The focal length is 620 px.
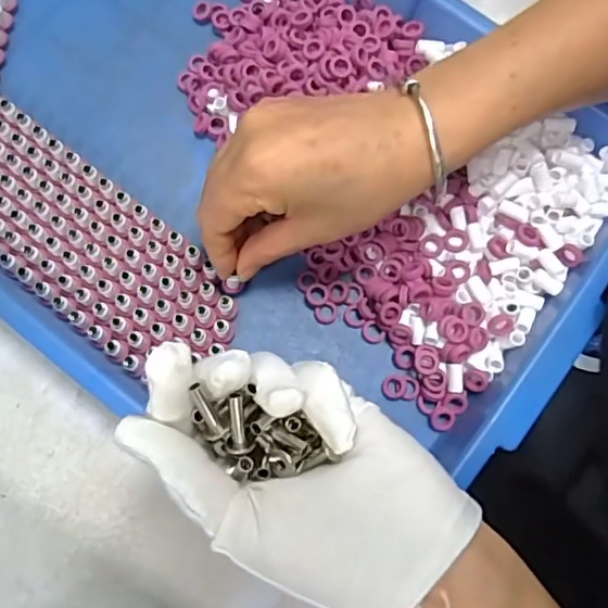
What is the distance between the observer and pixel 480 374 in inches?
13.42

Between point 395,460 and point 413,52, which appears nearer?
point 395,460

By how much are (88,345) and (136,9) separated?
0.219 m

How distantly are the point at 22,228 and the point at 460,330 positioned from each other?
24.8 centimetres

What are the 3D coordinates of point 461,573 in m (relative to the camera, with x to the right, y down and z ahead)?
(0.054, 0.094, 0.223)

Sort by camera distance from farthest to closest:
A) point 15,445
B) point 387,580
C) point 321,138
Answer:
point 15,445 → point 321,138 → point 387,580

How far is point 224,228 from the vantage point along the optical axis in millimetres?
292

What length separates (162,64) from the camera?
0.378 metres

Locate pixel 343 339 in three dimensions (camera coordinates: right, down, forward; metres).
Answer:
(0.021, 0.019, 0.349)

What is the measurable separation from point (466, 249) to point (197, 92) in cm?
18.4

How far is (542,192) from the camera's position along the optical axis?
1.130 ft

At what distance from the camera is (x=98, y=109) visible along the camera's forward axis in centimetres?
37.2

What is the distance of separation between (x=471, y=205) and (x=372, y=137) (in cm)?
10.5

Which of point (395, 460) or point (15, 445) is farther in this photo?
point (15, 445)

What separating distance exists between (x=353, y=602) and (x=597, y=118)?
0.280 m

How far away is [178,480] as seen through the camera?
223 mm

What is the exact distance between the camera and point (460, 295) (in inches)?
13.39

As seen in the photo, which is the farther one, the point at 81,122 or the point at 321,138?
the point at 81,122

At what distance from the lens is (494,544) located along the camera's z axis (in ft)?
0.787

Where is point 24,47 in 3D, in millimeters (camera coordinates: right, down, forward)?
(-177, -163, 374)

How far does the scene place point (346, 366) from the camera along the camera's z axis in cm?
34.4

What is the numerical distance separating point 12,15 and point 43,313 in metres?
0.198

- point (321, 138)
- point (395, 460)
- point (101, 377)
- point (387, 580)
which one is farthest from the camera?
point (101, 377)
